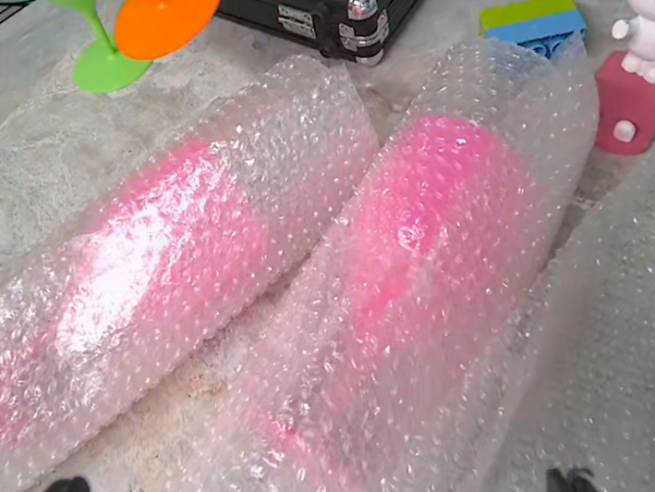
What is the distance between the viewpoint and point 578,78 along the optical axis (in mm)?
334

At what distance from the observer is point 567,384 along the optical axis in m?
0.33

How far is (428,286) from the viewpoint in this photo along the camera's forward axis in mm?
292

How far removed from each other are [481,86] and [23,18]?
1.579 feet

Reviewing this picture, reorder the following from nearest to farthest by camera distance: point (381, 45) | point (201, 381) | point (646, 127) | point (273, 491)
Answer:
1. point (273, 491)
2. point (201, 381)
3. point (646, 127)
4. point (381, 45)

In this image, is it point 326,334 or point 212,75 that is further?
point 212,75

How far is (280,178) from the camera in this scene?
0.34 metres

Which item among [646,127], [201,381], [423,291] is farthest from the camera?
[646,127]

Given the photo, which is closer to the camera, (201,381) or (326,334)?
(326,334)

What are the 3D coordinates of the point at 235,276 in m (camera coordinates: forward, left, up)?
(0.342, 0.051, -0.014)

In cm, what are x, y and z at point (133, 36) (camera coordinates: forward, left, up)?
(37.9, 12.5, 12.6)

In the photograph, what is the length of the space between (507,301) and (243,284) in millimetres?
138

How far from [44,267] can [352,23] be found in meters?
0.26

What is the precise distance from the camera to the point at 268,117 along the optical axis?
333mm

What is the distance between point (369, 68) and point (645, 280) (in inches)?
9.18

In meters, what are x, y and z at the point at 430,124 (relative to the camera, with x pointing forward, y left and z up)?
(0.332, -0.055, 0.062)

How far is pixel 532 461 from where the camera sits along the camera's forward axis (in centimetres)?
31.6

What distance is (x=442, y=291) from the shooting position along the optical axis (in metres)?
0.29

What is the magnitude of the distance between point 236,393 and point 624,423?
0.610 feet

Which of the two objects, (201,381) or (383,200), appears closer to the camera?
(383,200)

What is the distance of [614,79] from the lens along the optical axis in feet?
1.37

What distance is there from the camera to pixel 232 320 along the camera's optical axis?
1.230ft

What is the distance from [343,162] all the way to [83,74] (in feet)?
0.95
